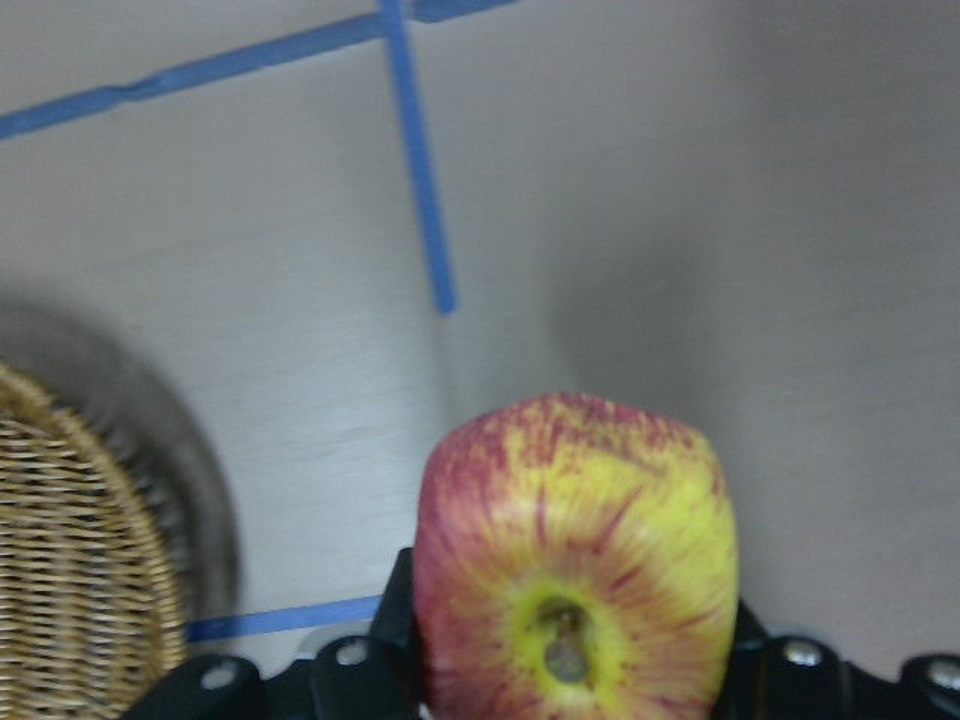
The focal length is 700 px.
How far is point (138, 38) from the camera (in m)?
0.286
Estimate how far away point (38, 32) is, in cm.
29.0
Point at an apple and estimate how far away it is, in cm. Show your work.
Position in the image: (575, 548)
Edges: (413, 556), (735, 556)
Size in pixels = 735 - 413 = 322 px
Physical size ~ 5.8 cm
Depth = focal length * physical size / size in pixels = 700 * 5.8 / 322 = 12.6 cm
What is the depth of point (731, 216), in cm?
27.1
